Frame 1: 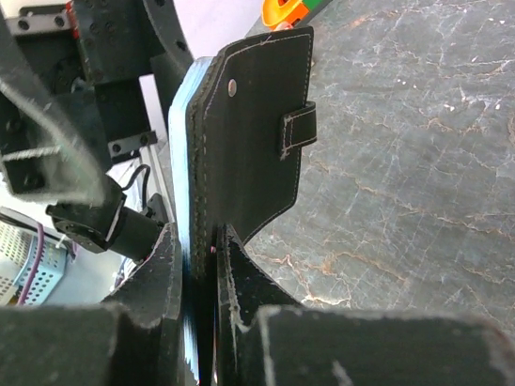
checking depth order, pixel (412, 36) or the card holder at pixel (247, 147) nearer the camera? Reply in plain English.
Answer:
Should be the card holder at pixel (247, 147).
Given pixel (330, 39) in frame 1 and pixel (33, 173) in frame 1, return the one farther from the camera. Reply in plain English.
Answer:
Pixel (330, 39) in frame 1 is further.
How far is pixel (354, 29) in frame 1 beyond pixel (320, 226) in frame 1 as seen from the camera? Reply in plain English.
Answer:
Just about 3.9 inches.
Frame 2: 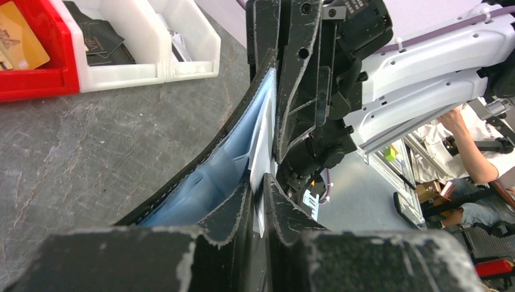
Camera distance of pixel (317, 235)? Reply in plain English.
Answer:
1.3 inches from the camera.
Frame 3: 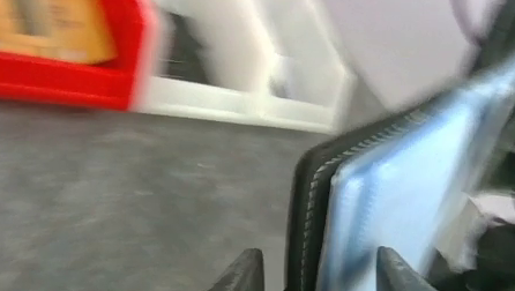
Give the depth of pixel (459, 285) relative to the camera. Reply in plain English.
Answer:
18.7 inches, roughly.
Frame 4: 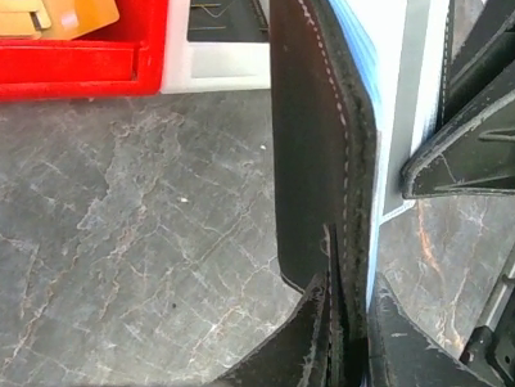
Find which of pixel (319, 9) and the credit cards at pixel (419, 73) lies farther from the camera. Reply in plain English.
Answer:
The credit cards at pixel (419, 73), I'd say.
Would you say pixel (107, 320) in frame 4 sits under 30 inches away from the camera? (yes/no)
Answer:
Yes.
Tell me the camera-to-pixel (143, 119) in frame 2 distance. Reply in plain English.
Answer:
14.7 inches or so.
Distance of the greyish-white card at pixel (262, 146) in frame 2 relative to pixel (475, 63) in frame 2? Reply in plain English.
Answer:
approx 13.6 inches
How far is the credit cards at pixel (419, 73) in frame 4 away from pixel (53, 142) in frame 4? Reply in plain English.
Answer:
Best guess: 8.3 inches.
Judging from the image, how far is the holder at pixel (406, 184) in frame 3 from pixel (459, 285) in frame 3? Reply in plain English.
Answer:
Close to 15.6 inches.
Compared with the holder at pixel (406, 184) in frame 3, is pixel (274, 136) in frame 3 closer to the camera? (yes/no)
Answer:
No.
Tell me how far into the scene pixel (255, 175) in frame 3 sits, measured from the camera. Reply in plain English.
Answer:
Approximately 19.0 inches.
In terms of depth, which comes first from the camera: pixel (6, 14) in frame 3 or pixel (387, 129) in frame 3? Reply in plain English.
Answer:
The nearer one is pixel (387, 129) in frame 3.
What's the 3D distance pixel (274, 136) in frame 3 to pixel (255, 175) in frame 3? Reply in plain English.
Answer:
2.7 inches or so.
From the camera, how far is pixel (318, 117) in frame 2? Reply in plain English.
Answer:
Roughly 9.0 inches.
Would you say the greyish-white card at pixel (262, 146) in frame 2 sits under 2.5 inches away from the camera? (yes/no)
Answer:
No.
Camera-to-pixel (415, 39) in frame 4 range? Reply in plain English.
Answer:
6.6 inches.
